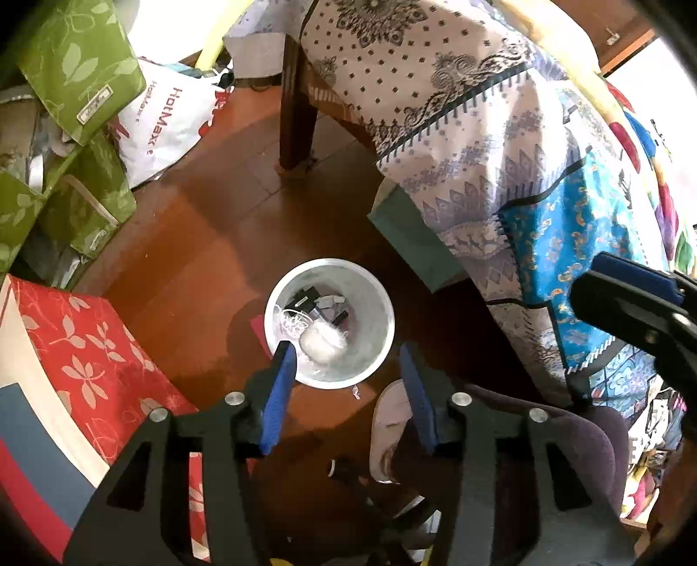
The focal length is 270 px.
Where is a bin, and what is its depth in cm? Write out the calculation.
Pixel: (383, 313)
Opposite edges: (288, 273), (373, 372)
Size in the image = √((373 − 288)² + (372 − 273)²) = 130 px
Actual size ≈ 18.6 cm
Distance = focal length × actual size / size in the image = 270 × 18.6 / 130 = 38.6 cm
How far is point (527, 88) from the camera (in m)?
0.139
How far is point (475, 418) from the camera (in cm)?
6.4
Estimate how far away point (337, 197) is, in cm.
61.4
